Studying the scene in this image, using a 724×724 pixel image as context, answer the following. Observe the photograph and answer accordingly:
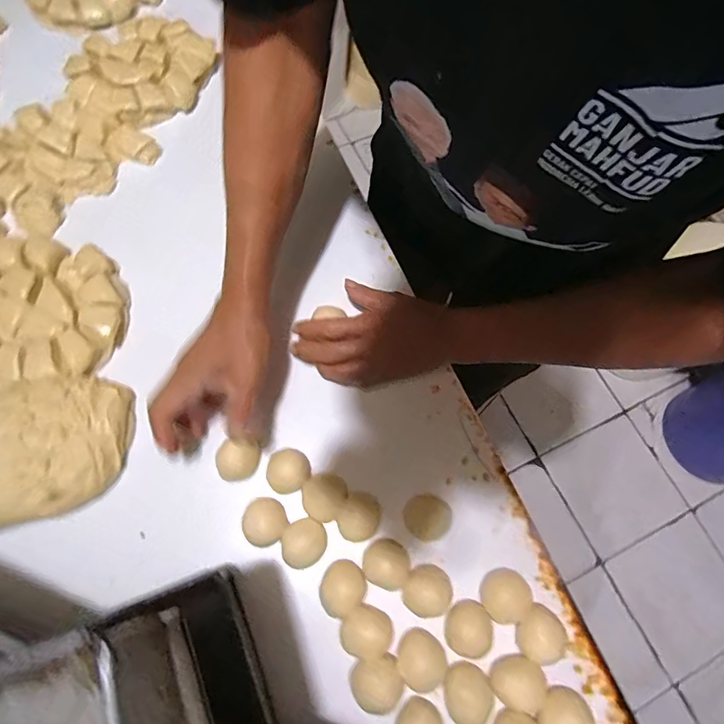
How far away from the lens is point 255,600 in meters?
0.439

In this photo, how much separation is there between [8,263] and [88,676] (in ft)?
1.619

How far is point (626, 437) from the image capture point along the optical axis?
126.7 cm

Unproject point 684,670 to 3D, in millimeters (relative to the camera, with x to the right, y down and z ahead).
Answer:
(799, 764, 1121)

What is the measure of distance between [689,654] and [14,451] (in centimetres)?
150.1

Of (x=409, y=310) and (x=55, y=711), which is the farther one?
(x=409, y=310)

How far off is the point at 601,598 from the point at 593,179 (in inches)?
47.89

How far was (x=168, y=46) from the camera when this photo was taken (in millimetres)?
629

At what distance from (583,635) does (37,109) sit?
87.9 centimetres

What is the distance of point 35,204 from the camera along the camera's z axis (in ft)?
1.802

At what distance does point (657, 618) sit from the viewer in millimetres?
1191

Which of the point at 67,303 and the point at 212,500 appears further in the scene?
the point at 212,500

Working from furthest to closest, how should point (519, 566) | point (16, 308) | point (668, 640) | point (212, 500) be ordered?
point (668, 640), point (212, 500), point (16, 308), point (519, 566)

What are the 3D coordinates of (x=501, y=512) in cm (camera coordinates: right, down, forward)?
(14.4, 15.6, 46.7)

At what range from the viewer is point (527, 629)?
0.417 metres

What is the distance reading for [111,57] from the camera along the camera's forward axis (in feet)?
2.018

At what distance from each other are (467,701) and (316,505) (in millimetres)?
213

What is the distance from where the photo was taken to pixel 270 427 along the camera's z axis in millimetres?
486

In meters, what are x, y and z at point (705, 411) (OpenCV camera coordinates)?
(0.794, 0.115, 1.046)

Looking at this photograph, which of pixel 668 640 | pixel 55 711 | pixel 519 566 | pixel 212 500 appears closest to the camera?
pixel 55 711

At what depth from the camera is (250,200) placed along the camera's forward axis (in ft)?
1.256

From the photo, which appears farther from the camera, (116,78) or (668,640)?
(668,640)

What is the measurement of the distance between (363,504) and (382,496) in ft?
0.096
